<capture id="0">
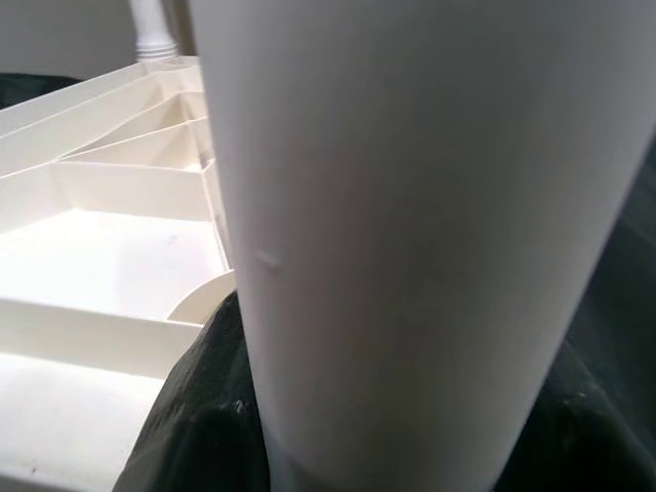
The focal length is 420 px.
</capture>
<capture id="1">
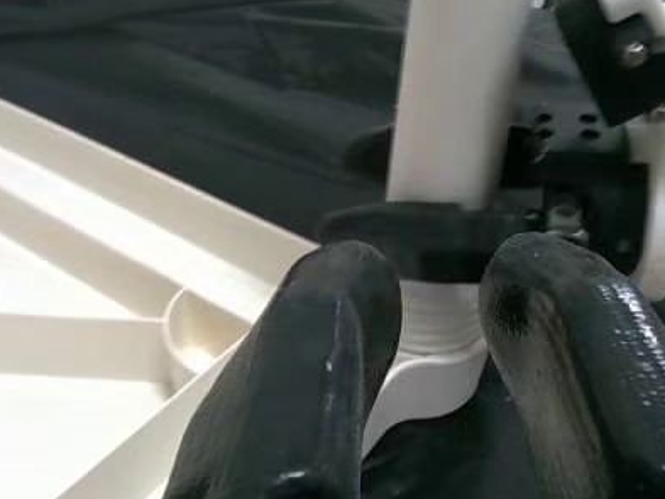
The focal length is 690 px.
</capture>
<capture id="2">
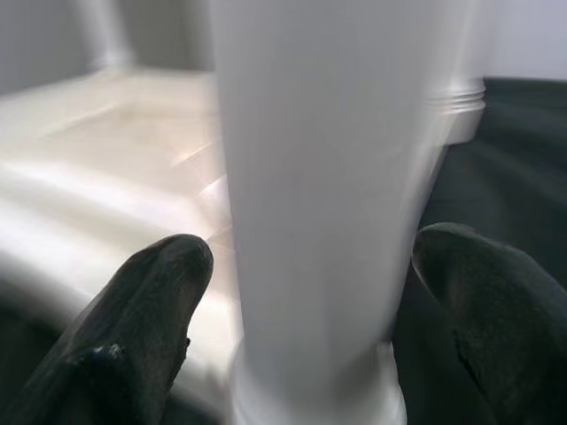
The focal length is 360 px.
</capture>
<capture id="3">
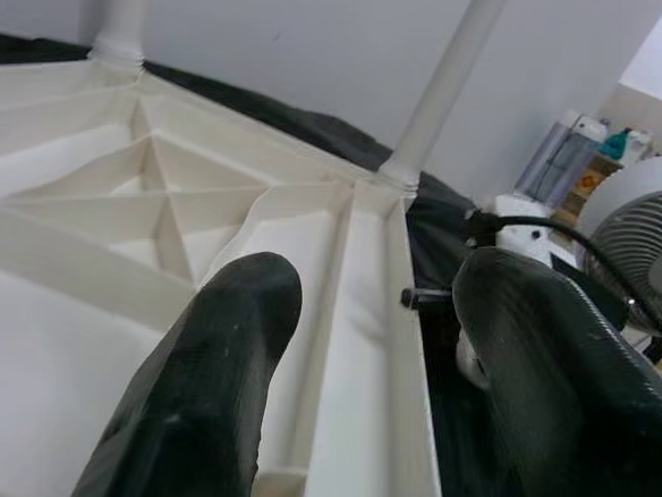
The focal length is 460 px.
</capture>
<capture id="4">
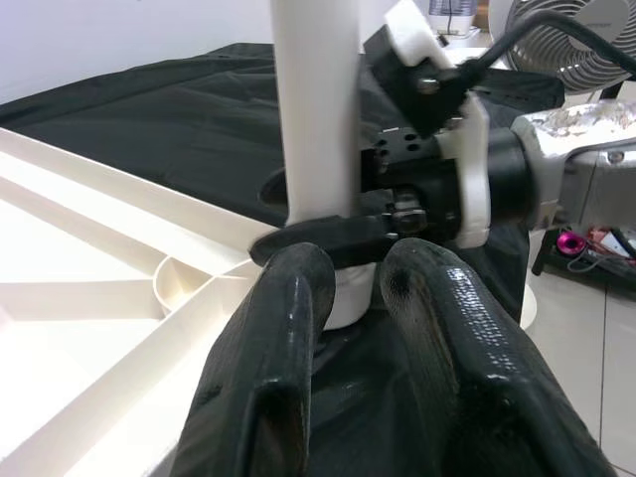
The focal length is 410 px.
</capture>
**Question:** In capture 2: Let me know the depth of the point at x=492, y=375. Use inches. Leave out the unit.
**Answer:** 2.6

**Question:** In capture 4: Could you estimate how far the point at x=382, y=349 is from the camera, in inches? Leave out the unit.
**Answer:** 9.3

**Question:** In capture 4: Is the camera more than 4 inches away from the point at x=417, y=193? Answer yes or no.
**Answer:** yes

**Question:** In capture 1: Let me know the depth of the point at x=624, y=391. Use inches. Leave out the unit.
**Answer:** 2.4

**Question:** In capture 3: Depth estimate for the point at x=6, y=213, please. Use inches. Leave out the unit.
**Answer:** 7.5

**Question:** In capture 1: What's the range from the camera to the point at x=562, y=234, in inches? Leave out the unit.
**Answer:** 8.1

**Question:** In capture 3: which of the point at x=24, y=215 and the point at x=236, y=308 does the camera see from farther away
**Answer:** point at x=24, y=215

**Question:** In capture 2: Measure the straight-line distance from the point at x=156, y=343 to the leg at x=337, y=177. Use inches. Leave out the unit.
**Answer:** 1.8

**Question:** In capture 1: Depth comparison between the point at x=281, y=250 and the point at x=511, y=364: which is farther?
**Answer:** point at x=281, y=250

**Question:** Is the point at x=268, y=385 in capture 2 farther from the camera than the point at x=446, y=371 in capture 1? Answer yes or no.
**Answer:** no

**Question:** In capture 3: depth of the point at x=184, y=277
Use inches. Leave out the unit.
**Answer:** 8.5

